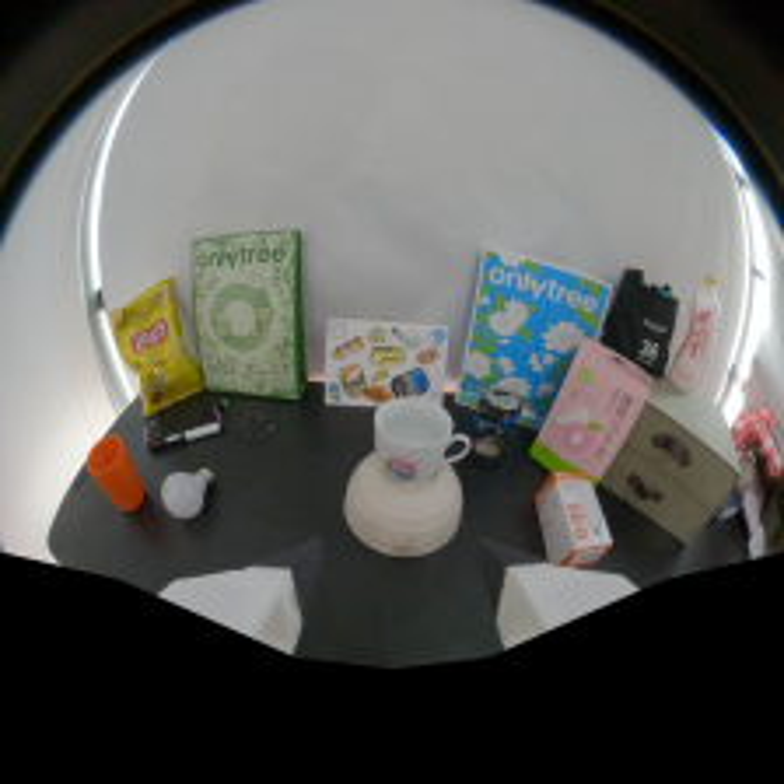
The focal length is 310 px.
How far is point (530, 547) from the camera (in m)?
0.315
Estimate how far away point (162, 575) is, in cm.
22.3
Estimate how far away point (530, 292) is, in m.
0.405
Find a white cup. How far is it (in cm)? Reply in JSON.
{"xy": [411, 446], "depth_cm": 26.0}
